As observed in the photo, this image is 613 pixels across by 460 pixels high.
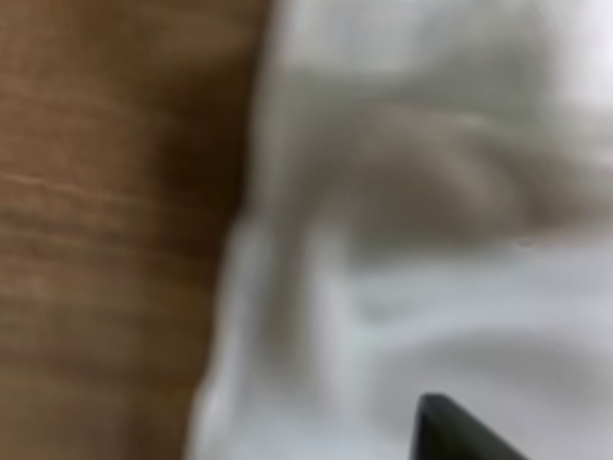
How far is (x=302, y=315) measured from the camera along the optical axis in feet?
0.470

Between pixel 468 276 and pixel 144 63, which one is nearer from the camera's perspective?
pixel 144 63

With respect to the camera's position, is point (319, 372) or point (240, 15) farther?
point (319, 372)

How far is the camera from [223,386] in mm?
143

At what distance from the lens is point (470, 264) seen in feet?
0.503

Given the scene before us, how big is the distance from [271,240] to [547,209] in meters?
0.056

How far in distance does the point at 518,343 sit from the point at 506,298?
0.012m

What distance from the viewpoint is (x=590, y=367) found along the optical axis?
0.582ft

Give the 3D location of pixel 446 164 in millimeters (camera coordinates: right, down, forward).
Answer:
(24, -12, 142)

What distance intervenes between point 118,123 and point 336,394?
70 millimetres

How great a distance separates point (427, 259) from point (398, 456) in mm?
44

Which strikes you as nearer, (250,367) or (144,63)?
(144,63)

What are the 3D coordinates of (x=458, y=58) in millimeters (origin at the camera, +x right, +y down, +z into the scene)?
(25, -29, 135)

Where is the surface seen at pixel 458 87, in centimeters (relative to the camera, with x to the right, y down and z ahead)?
(2.6, -2.5, 13.7)

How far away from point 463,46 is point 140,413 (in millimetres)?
85

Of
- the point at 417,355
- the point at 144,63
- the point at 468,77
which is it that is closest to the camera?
the point at 144,63

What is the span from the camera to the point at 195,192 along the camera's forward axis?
0.125 meters

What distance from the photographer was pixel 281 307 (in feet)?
0.462

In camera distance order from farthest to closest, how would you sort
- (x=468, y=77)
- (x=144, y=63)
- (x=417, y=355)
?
(x=417, y=355), (x=468, y=77), (x=144, y=63)

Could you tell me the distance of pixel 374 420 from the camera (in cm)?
16.0

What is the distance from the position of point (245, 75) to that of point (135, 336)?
0.157 ft

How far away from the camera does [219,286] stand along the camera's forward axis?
134mm

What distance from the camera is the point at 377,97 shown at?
0.430 feet
